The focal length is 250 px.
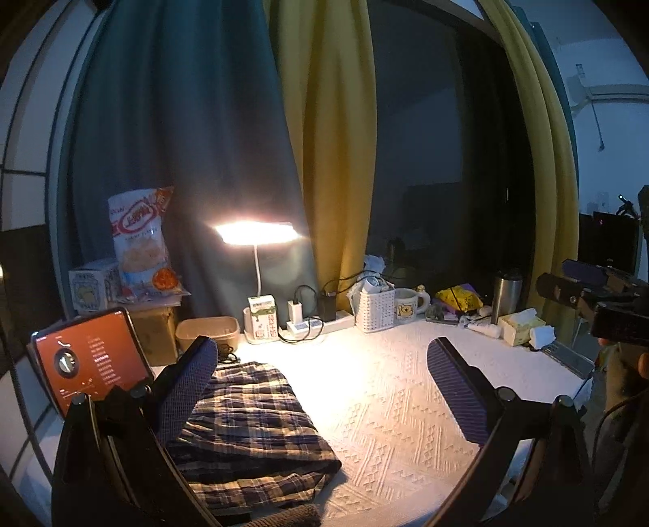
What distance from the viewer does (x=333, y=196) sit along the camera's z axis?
0.64 meters

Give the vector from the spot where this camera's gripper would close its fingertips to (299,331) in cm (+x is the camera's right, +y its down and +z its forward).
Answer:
(-6.1, 13.1, 51.9)

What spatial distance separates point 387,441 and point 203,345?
0.35 metres

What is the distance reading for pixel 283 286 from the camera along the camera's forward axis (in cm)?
66.8

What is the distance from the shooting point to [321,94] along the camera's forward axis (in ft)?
1.74

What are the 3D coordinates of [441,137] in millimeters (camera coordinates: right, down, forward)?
(577, -641, 995)

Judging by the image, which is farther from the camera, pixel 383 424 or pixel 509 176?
pixel 509 176

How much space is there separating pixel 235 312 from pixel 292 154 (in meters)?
0.44

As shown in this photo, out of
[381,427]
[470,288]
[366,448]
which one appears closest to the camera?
[366,448]

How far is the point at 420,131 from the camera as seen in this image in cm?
95.5

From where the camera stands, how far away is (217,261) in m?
0.60

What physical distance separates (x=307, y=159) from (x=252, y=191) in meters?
0.17

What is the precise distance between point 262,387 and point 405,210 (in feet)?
2.85

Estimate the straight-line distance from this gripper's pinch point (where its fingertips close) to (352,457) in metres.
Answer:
0.29

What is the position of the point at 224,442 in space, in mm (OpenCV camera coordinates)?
(-131, 231, 255)

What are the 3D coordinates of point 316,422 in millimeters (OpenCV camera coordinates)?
(-11, 257, 362)

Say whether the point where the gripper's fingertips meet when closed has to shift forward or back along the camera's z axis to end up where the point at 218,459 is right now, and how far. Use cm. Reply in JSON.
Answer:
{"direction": "forward", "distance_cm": 10.8}

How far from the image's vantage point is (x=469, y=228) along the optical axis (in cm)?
113.2

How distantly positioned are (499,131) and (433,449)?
1290 mm

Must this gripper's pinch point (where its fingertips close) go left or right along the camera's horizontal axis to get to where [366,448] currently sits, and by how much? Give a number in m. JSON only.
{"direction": "right", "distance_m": 0.066}

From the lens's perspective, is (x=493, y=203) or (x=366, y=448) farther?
(x=493, y=203)

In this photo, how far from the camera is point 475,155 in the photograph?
1.04 m

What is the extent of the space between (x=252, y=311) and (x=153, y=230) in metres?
0.33

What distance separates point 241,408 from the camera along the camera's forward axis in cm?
31.4

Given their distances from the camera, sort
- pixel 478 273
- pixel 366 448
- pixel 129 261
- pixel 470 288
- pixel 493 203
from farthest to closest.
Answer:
pixel 478 273
pixel 493 203
pixel 470 288
pixel 129 261
pixel 366 448

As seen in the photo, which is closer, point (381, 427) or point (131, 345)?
point (381, 427)

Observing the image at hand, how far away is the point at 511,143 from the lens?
2.727 feet
